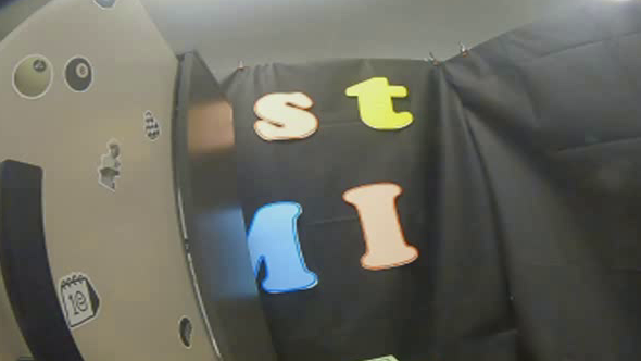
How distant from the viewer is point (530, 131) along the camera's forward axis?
0.800m

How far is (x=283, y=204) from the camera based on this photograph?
0.961m

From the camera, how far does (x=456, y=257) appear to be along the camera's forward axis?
93.2 cm

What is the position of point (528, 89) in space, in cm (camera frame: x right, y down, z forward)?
(54.3, -32.1, 80.8)

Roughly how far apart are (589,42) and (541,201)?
1.705ft

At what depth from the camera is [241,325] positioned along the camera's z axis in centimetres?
51.8

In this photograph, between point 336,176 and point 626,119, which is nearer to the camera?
point 626,119

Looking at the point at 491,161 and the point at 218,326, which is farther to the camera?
the point at 491,161

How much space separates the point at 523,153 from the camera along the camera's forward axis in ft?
2.702

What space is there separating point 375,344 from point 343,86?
930 mm

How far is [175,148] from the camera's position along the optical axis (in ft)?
1.436

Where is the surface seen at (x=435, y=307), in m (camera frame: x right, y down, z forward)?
(0.344, 0.421, 0.931)

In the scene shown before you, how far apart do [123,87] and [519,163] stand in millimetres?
897

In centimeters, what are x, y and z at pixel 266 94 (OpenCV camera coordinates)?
(-17.2, -31.7, 107.3)

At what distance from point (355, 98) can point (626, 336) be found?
108.1 cm

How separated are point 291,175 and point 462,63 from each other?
71.6cm

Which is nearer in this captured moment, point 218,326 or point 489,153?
point 218,326

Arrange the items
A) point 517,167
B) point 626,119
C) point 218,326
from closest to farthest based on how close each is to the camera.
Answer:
point 218,326, point 626,119, point 517,167

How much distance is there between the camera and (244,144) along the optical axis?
3.279ft

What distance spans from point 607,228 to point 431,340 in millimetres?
647

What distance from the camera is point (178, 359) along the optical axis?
0.296 metres

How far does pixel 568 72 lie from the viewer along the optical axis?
0.692m

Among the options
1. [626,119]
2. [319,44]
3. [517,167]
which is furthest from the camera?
[319,44]
